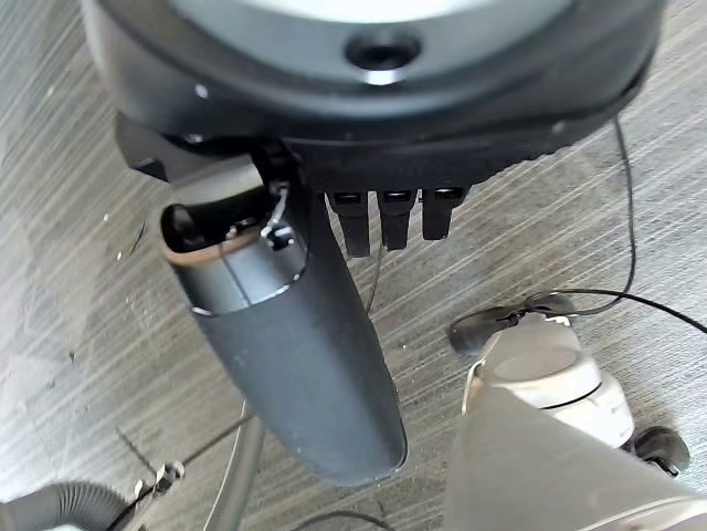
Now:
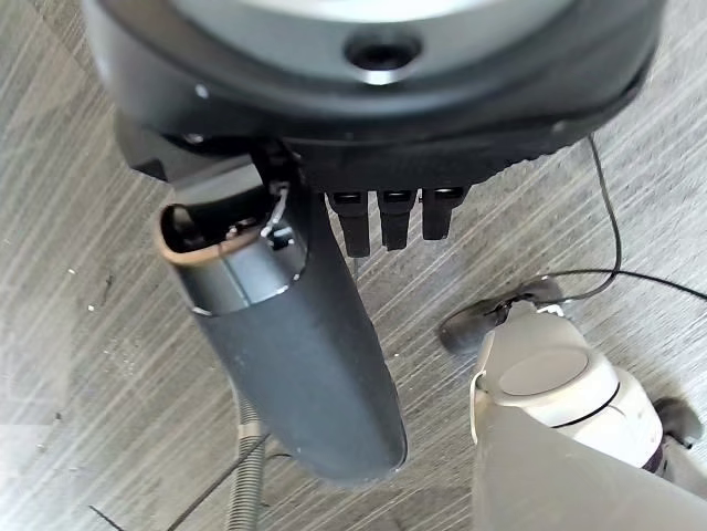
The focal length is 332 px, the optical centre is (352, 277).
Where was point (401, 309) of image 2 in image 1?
[417, 303]
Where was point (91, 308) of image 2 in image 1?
[119, 255]
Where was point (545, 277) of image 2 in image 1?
[561, 294]
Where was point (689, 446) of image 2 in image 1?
[674, 474]
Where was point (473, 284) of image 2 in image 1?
[490, 291]
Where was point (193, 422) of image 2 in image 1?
[200, 380]
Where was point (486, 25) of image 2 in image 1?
on the gripper
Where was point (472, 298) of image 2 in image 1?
[487, 303]
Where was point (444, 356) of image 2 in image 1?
[450, 355]
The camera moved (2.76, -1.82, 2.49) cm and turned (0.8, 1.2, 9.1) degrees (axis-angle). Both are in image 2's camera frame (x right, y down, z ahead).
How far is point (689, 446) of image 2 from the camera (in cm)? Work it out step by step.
In image 1: (674, 474)
Lens distortion: too large to triangulate
Estimated depth ≈ 49.5 cm
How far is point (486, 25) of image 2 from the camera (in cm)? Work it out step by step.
In image 1: it moves with the camera, so can't triangulate
Estimated depth ≈ 4.3 cm
